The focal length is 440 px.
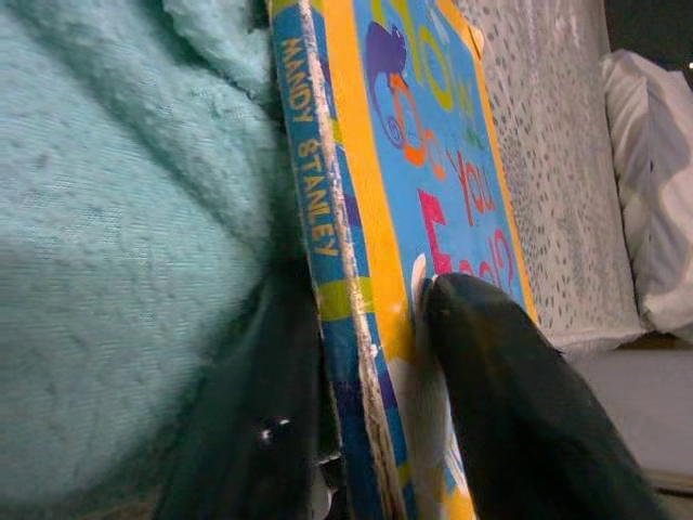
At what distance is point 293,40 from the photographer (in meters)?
0.085

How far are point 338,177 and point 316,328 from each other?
1.12 inches

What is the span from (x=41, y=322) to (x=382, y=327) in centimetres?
5.4

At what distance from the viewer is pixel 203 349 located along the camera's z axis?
80 mm

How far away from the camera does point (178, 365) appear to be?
77 millimetres

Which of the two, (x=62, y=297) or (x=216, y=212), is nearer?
(x=62, y=297)

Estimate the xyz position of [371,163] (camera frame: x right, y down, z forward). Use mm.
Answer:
(4, -22, 102)

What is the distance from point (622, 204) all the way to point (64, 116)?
0.959 meters

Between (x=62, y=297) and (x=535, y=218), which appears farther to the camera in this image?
(x=535, y=218)

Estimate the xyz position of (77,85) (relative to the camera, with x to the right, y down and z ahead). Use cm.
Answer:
(-4.2, -2.7, 6.7)

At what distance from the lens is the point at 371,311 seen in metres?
0.081

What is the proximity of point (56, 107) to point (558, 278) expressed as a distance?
1.169ft

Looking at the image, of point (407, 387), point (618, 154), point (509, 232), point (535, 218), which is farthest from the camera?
point (618, 154)

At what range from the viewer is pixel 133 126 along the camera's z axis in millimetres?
72

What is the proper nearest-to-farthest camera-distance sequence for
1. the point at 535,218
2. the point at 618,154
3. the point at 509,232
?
the point at 509,232 → the point at 535,218 → the point at 618,154

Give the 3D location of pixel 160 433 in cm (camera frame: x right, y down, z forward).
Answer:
(-3.3, 3.0, 7.5)

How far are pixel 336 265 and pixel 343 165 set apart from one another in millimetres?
21

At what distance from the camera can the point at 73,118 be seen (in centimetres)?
6.7

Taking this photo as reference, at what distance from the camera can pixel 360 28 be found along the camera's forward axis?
4.44 inches

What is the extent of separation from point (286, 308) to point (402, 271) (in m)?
0.032

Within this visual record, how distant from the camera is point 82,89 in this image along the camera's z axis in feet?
0.221

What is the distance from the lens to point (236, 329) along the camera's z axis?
0.084 meters

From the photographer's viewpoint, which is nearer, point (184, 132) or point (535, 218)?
point (184, 132)
